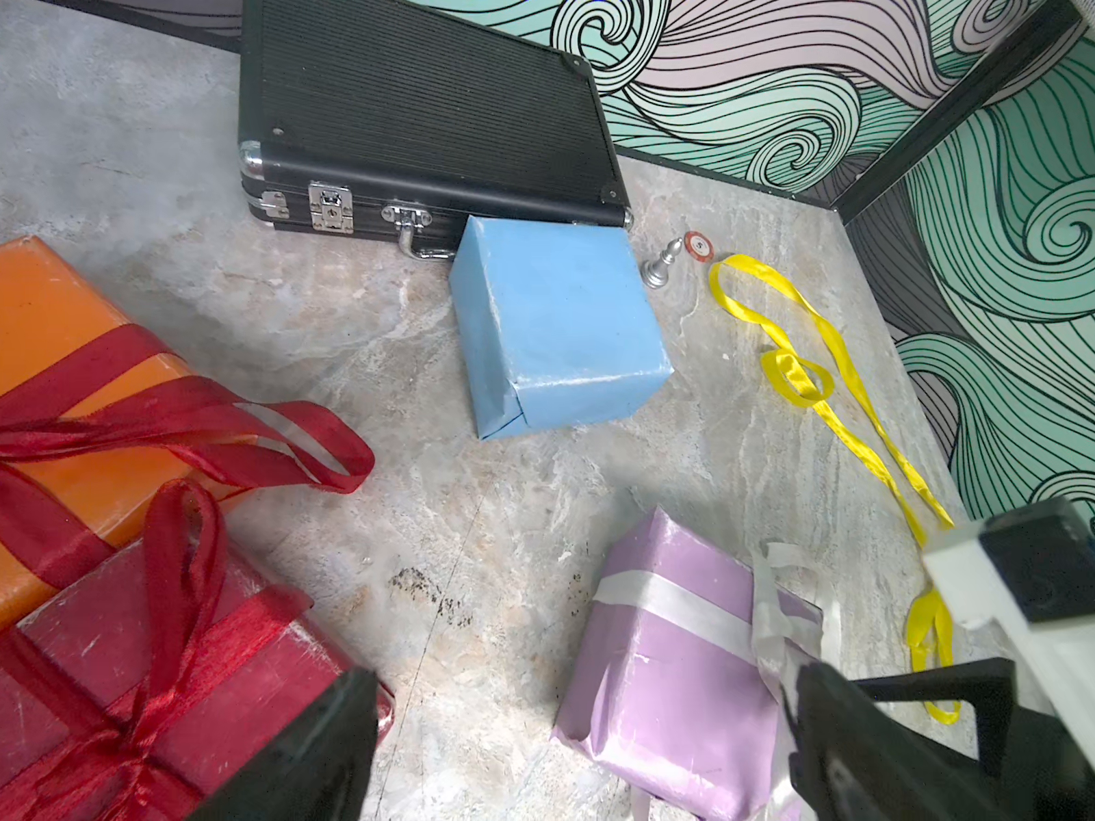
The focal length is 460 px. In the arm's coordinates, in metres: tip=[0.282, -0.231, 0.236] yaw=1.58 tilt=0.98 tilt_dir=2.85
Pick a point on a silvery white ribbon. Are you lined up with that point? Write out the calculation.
Silvery white ribbon: at (756, 642)
Where the gripper would land if lowered straight down: (436, 665)
Error right in the picture ≈ 0.175 m
Error up in the picture ≈ 0.010 m
Picture right, in the arm's axes = (cos(yaw), sin(yaw)) = (cos(1.58), sin(1.58)) = (-0.009, 1.000)
Picture up, in the arm's axes = (-sin(yaw), cos(yaw)) = (-1.000, -0.009)
Move = error right × picture right + error up × picture up = 0.175 × (-0.009, 1.000) + 0.010 × (-1.000, -0.009) = (-0.012, 0.175) m
New position = tip + move = (0.282, -0.231) + (-0.012, 0.175) = (0.270, -0.056) m
Length of the move = √((-0.012)² + 0.175²) = 0.175 m
Lined up (within 0.02 m)? 0.175 ≥ 0.02, so no
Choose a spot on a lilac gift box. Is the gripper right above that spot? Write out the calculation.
Lilac gift box: at (670, 711)
Where the gripper would land if lowered straight down: (436, 665)
Error right in the picture ≈ 0.116 m
Error up in the picture ≈ -0.021 m
Picture right, in the arm's axes = (cos(yaw), sin(yaw)) = (cos(1.58), sin(1.58)) = (-0.009, 1.000)
Picture up, in the arm's axes = (-sin(yaw), cos(yaw)) = (-1.000, -0.009)
Move = error right × picture right + error up × picture up = 0.116 × (-0.009, 1.000) + (-0.021) × (-1.000, -0.009) = (0.020, 0.116) m
New position = tip + move = (0.282, -0.231) + (0.020, 0.116) = (0.302, -0.115) m
Length of the move = √(0.020² + 0.116²) = 0.118 m
Lined up (within 0.02 m)? 0.118 ≥ 0.02, so no
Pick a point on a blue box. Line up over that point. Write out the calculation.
Blue box: at (564, 354)
Where the gripper would land if lowered straight down: (436, 665)
Error right in the picture ≈ 0.050 m
Error up in the picture ≈ 0.176 m
Picture right, in the arm's axes = (cos(yaw), sin(yaw)) = (cos(1.58), sin(1.58)) = (-0.009, 1.000)
Picture up, in the arm's axes = (-sin(yaw), cos(yaw)) = (-1.000, -0.009)
Move = error right × picture right + error up × picture up = 0.050 × (-0.009, 1.000) + 0.176 × (-1.000, -0.009) = (-0.176, 0.048) m
New position = tip + move = (0.282, -0.231) + (-0.176, 0.048) = (0.106, -0.183) m
Length of the move = √((-0.176)² + 0.048²) = 0.182 m
Lined up already (within 0.02 m)? 0.182 ≥ 0.02, so no
